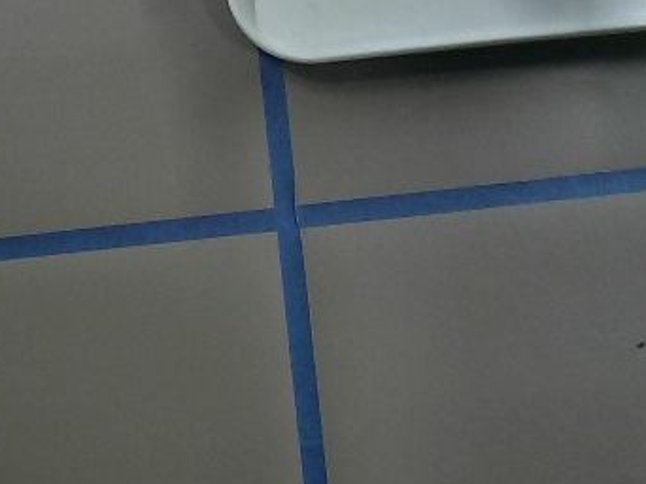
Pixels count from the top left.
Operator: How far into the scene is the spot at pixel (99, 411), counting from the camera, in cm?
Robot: 35.2 cm
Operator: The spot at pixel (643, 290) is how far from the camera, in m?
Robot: 0.374 m
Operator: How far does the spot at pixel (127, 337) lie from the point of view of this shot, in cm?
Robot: 35.5 cm
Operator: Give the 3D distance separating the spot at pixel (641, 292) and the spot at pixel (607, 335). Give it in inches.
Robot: 0.9 in
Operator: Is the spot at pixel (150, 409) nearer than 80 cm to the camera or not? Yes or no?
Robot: yes
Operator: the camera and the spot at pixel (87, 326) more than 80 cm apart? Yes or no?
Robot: no
